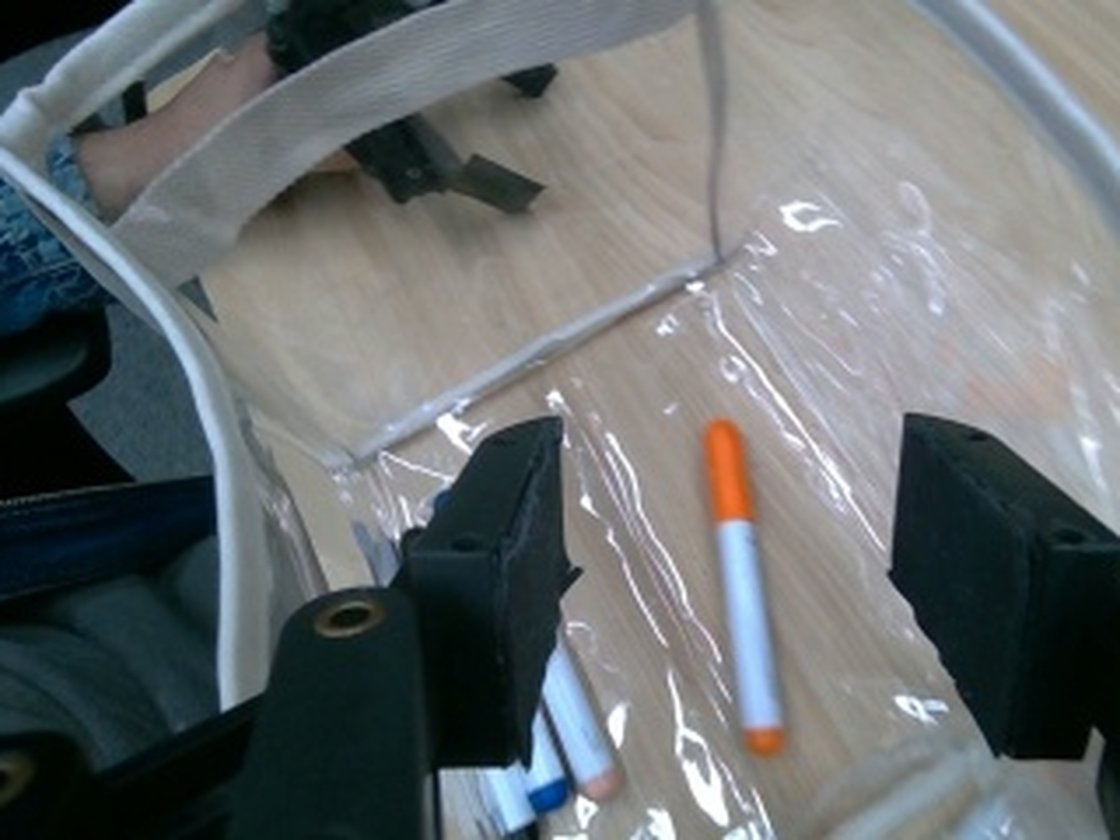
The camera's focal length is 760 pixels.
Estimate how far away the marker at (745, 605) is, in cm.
30.1
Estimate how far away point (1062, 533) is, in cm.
7.2
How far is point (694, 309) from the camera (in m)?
0.366
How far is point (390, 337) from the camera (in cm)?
37.3
